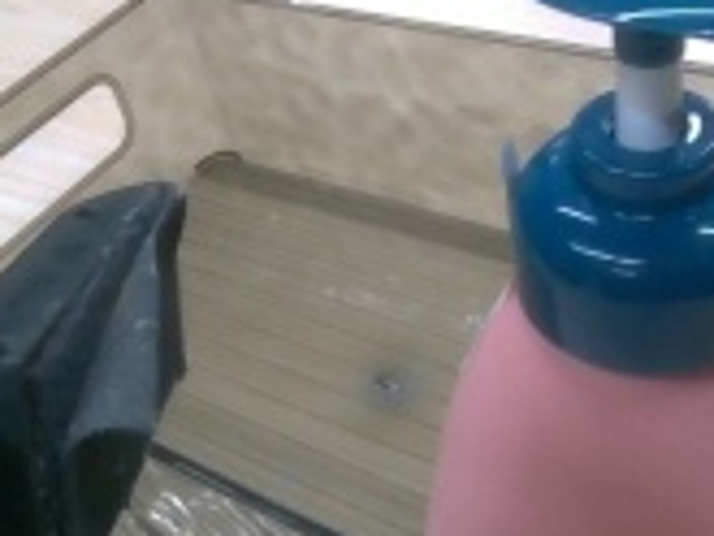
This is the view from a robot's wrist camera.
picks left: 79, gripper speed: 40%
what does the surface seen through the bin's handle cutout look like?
pale, light wood-look surface
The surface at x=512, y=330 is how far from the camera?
14.0 cm.
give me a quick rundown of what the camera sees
A pink bottle with a blue pump top stands on the right, in front of the ribbed floor of a beige bin with a handle cutout. A dark gripper finger comes in from the left, and something clear and crinkly shows at the bottom left.
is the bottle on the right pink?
Yes, the body of the bottle is pink.
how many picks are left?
There are 79 picks left.
